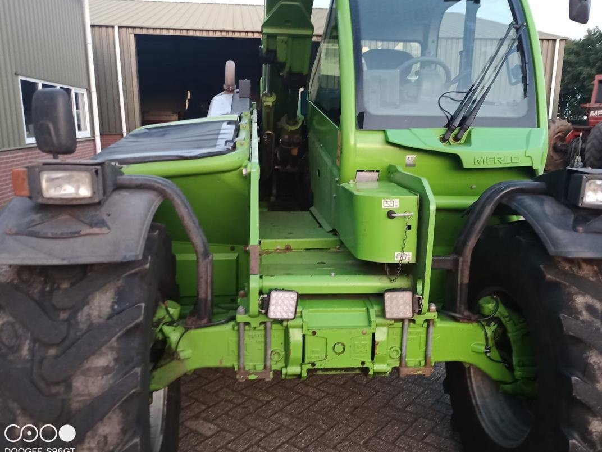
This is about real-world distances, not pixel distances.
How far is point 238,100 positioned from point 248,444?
3594mm

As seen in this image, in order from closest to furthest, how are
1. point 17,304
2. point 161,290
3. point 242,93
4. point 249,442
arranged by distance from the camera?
point 17,304 → point 161,290 → point 249,442 → point 242,93

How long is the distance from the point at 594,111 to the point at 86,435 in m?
18.4

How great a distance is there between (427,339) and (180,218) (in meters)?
1.24

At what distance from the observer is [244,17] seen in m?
19.9

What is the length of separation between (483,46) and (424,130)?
67 centimetres

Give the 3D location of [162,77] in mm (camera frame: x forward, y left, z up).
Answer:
(25362, 6193, 6600)

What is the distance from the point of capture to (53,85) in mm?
11831

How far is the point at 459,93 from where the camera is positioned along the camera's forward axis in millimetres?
3093

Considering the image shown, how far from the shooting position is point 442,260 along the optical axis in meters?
2.62

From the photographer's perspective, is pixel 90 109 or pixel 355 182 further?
pixel 90 109

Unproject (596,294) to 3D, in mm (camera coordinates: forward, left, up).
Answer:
(2213, -1197, -279)

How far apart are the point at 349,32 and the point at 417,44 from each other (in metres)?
0.43

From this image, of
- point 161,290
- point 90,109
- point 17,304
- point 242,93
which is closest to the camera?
point 17,304

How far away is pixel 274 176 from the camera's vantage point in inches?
194

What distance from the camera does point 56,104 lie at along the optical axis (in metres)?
2.13

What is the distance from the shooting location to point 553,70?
57.3ft

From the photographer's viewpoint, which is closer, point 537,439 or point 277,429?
point 537,439

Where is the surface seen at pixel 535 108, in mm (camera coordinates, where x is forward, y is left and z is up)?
(3142, -1334, 666)

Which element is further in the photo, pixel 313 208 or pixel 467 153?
pixel 313 208

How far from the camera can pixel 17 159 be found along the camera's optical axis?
9778 mm

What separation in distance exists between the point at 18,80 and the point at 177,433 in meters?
8.92

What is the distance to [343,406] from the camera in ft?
11.6
